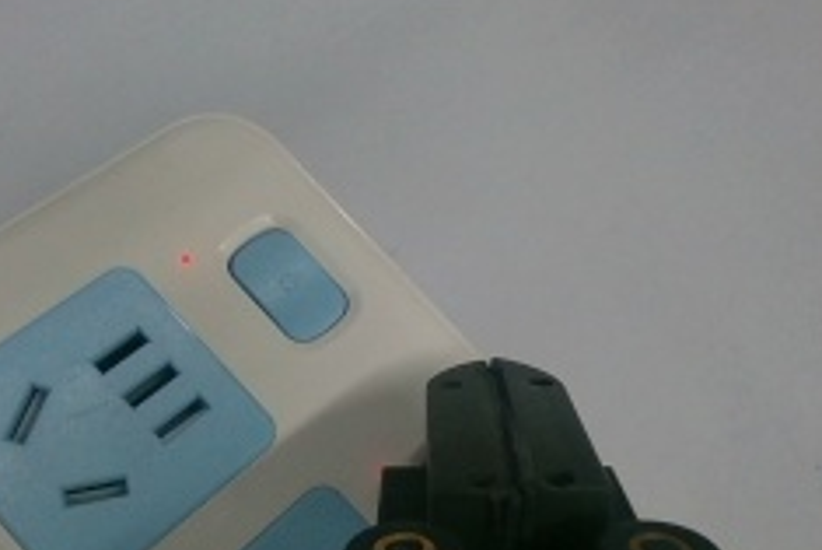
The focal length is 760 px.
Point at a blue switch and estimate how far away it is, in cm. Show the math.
Position in the image: (292, 282)
Opposite edges: (247, 238), (330, 329)
Size in pixels = √((330 − 247)² + (329 − 238)²) = 123 px
Real size ≈ 1.8 cm
Depth = focal length × real size / size in pixels = 760 × 1.8 / 123 = 11.1 cm
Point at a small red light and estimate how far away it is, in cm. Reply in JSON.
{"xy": [187, 257], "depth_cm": 11.0}
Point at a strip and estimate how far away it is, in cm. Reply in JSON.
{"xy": [33, 310], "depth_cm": 10.3}
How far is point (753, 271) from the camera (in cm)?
17.4
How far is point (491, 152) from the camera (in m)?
0.166
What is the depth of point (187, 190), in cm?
11.3
